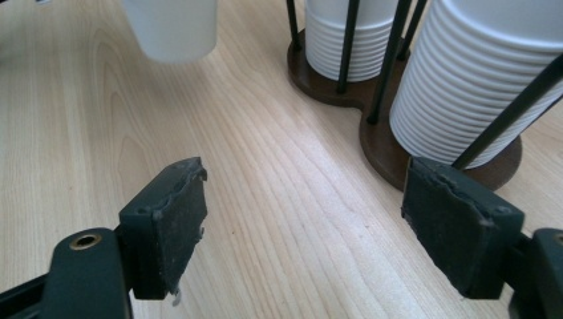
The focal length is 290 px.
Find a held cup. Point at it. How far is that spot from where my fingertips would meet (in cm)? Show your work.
Where the fingertips would meet: pixel (303, 176), depth ≈ 11.2 cm
Held cup: pixel (171, 25), depth ≈ 17.9 cm
Ahead = object depth - fingertip depth = 17.9 - 11.2 = 6.7 cm
Right of the fingertips ≈ -7.7 cm
Down from the fingertips ≈ -9.0 cm
Total distance = √(ahead² + right² + down²) = √(6.7² + (-7.7)² + (-9.0)²) = 13.6 cm
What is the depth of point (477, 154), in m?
0.142
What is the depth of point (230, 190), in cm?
20.9
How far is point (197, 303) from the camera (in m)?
0.173
